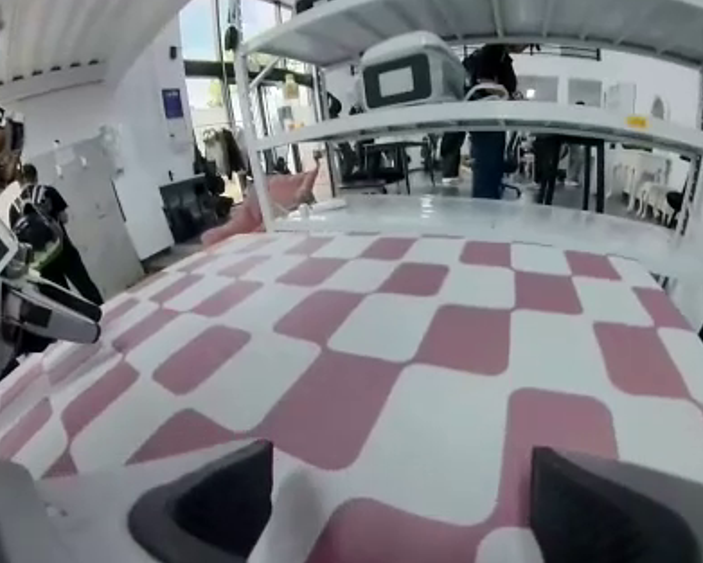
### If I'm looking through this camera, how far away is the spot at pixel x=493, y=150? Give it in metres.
1.75

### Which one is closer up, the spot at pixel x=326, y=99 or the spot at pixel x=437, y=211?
spot at pixel x=437, y=211

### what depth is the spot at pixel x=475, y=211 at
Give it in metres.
1.09

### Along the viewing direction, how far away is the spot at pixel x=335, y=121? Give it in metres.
0.91

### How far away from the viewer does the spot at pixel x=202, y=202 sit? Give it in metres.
4.04

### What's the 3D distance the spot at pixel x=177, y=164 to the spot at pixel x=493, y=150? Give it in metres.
4.28

